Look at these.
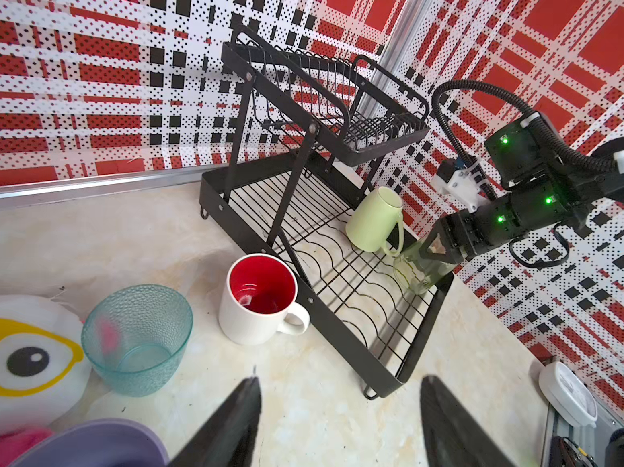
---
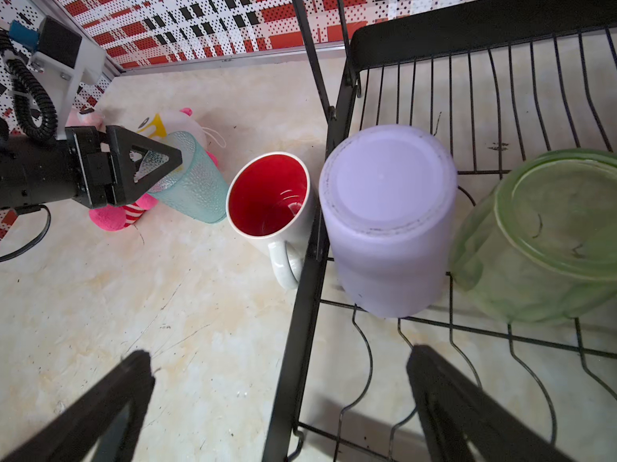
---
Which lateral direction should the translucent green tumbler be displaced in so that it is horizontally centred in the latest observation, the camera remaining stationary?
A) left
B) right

A

